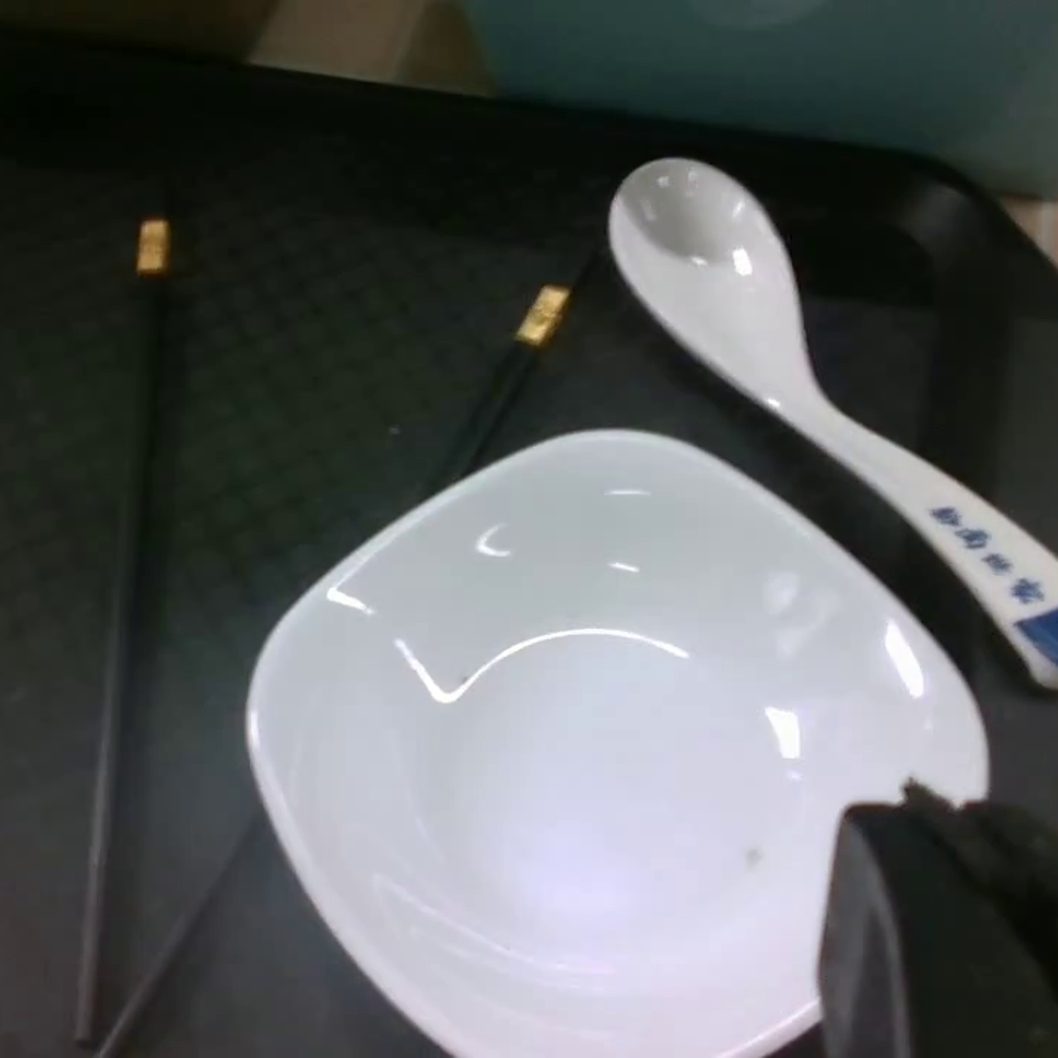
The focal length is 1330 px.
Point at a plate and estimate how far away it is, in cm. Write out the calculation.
Position in the image: (592, 707)
Opposite edges: (383, 992), (823, 534)
Span in the image = √((823 - 383)² + (992 - 534)²) = 635 px
True span ≈ 12.4 cm
Distance = focal length × true span / span in the image = 1330 × 12.4 / 635 = 26.0 cm
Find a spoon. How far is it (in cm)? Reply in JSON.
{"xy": [841, 426], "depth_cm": 30.0}
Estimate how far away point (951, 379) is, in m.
0.32
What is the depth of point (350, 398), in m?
0.33
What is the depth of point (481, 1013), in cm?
23.2
